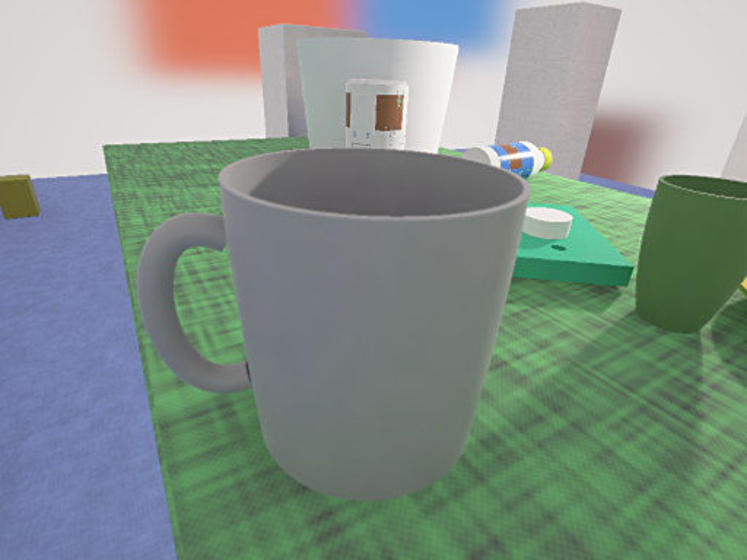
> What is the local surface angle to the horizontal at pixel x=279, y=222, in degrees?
About 90 deg
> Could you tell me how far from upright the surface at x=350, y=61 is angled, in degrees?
About 5 deg
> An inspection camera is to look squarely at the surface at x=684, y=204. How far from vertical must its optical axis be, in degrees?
About 89 deg
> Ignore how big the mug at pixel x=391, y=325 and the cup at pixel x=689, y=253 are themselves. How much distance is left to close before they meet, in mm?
About 119 mm
